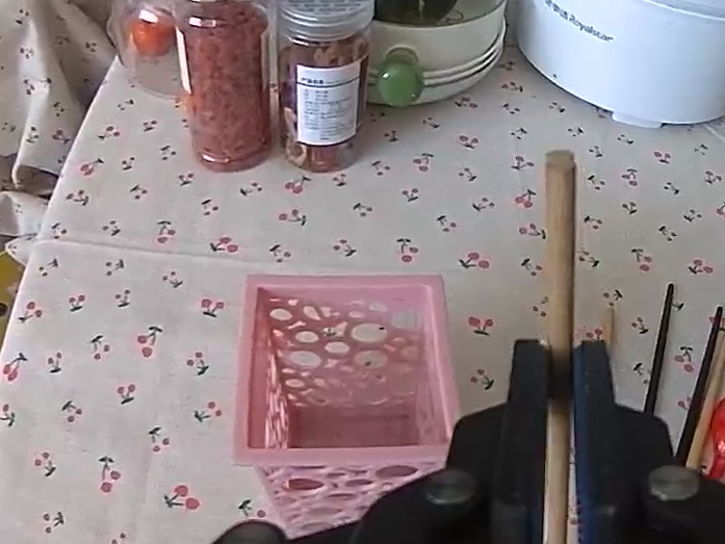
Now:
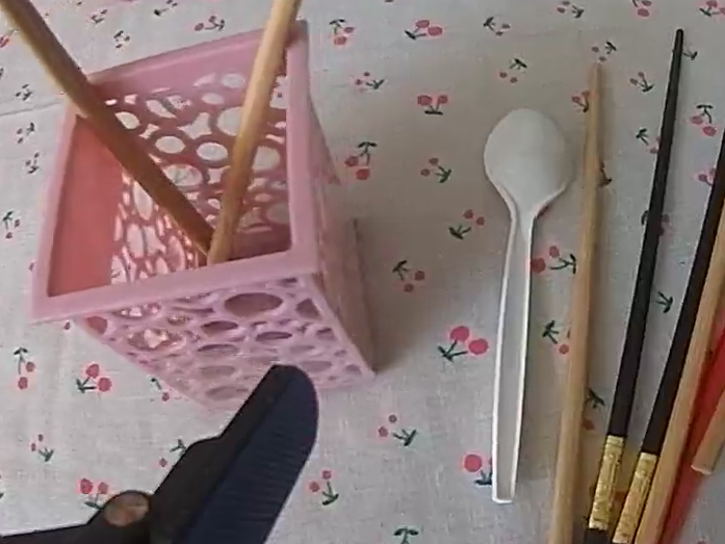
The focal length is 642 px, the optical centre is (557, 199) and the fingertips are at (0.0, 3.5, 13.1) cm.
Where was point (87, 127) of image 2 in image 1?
[257, 318]
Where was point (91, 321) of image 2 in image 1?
[269, 469]
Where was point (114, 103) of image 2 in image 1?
[277, 301]
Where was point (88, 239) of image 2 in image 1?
[257, 406]
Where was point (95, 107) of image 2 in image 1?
[261, 302]
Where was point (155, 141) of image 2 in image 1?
[297, 333]
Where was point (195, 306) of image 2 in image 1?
[355, 469]
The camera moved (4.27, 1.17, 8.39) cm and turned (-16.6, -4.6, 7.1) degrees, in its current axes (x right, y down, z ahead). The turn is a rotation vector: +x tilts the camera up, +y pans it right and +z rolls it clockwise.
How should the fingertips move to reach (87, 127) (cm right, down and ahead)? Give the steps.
Match in image 1: (257, 318)
Lens distortion: too large to triangulate
Estimated depth ~ 14.4 cm
Right of the camera ~ -13.2 cm
Down from the camera ~ -2.0 cm
From the fingertips = (right, down, depth) - fingertips = (-13.2, -2.0, 14.4) - (0.0, 3.5, 13.1) = (-13.2, -5.5, 1.3) cm
Between the fingers? no
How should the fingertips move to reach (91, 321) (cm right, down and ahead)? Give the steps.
Match in image 1: (269, 469)
Lens distortion: too large to triangulate
Estimated depth ~ 12.5 cm
Right of the camera ~ -11.5 cm
Down from the camera ~ 3.0 cm
From the fingertips = (right, down, depth) - fingertips = (-11.5, 3.0, 12.5) - (0.0, 3.5, 13.1) = (-11.5, -0.5, -0.6) cm
Between the fingers? no
